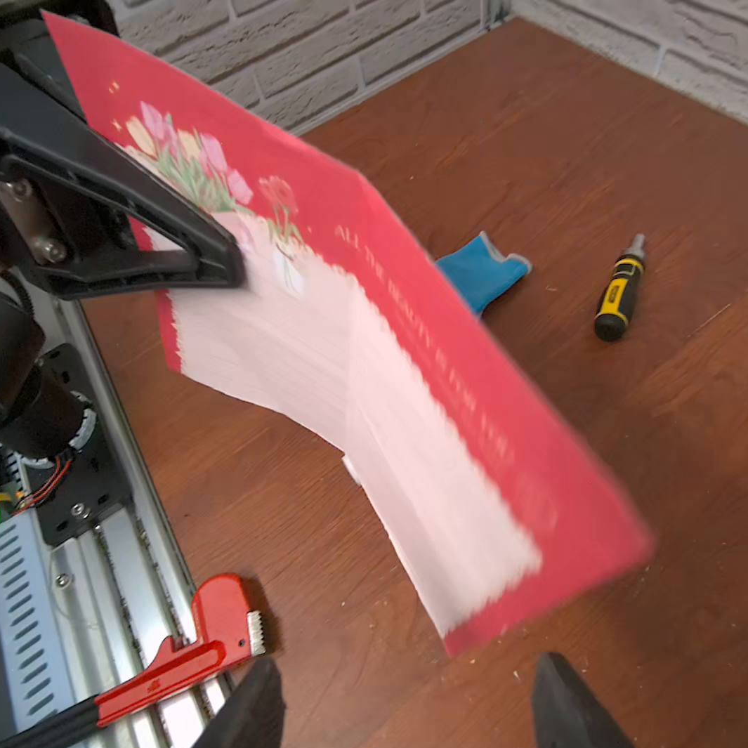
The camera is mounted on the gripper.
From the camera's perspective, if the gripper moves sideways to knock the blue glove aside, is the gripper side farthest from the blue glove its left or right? Left.
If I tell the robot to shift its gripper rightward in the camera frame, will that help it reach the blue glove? Yes.
